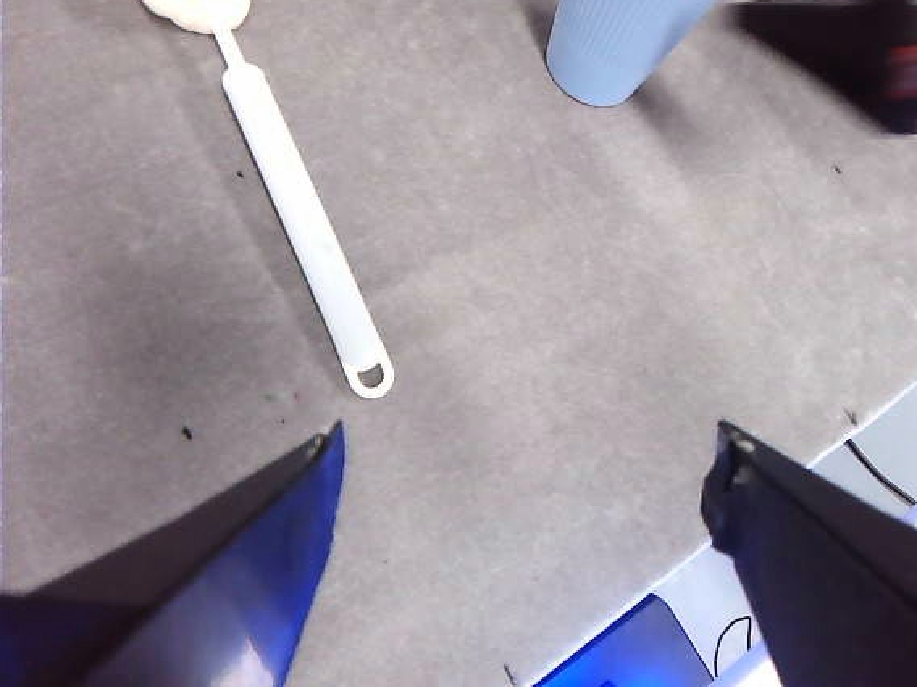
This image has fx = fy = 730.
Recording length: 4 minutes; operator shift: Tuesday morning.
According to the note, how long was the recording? The recording was 4 minutes long.
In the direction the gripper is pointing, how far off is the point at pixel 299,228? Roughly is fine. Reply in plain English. It's 8 inches.
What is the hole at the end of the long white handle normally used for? It is normally used for hanging the item on a hook.
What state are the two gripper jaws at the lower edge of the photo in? Open, spread apart
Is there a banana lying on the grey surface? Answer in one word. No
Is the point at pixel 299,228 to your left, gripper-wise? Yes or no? yes
